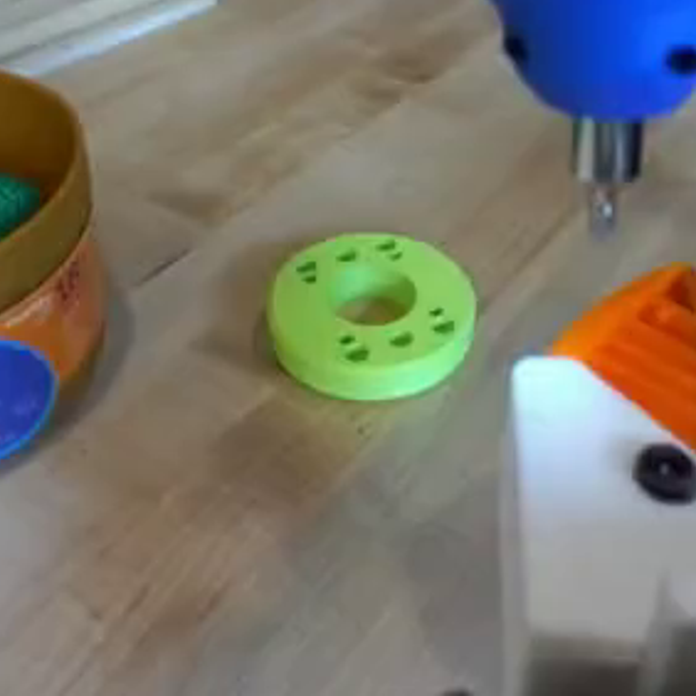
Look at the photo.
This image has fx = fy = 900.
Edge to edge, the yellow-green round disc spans 85mm.
